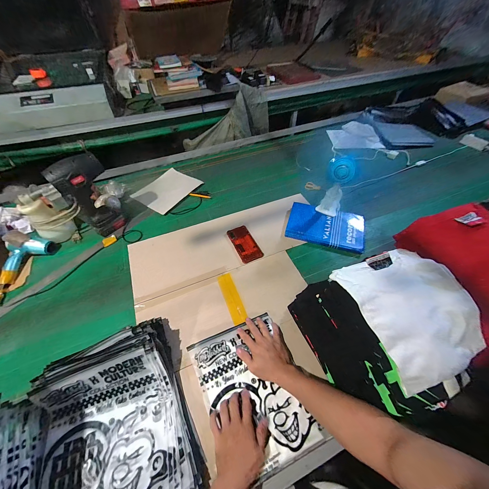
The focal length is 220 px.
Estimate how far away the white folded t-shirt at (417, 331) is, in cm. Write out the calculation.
Edge pixels: (366, 260), (446, 382)
True span across the line of sight ≈ 29.9 cm
Apparent span = √((446 − 366)² + (382 − 260)²) = 146 px
Distance from the camera = focal length × true span ÷ apparent span = 220 × 29.9 ÷ 146 = 45.1 cm
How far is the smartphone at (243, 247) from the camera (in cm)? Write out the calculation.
Edge pixels: (235, 227), (254, 260)
True span across the line of sight ≈ 14.2 cm
Apparent span = √((254 − 235)² + (260 − 227)²) = 38 px
Distance from the camera = focal length × true span ÷ apparent span = 220 × 14.2 ÷ 38 = 82.2 cm
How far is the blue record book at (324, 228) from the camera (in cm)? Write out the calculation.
Edge pixels: (288, 218), (364, 235)
True span across the line of sight ≈ 30.6 cm
Apparent span = √((364 − 288)² + (235 − 218)²) = 78 px
Distance from the camera = focal length × true span ÷ apparent span = 220 × 30.6 ÷ 78 = 86.3 cm
